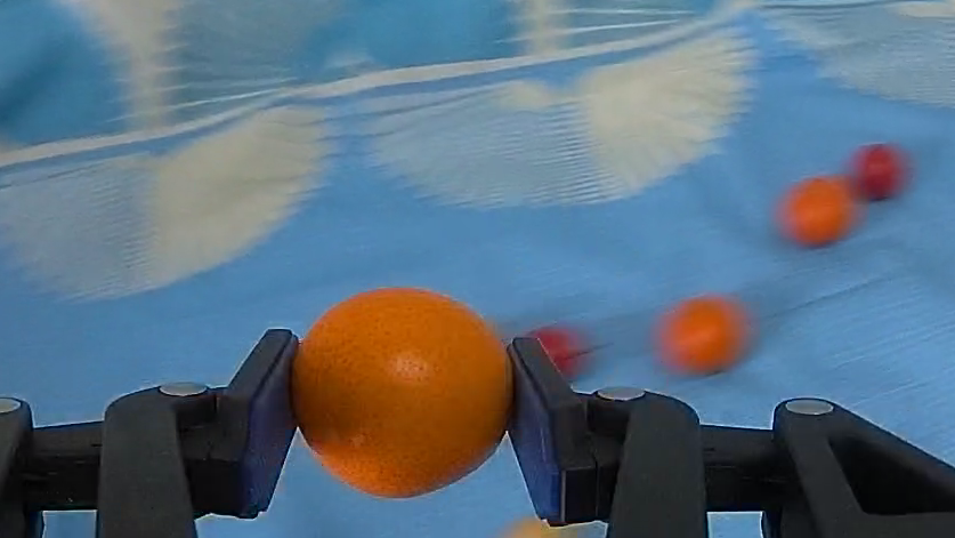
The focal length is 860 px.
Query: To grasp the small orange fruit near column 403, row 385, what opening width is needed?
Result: Roughly 3.1 cm.
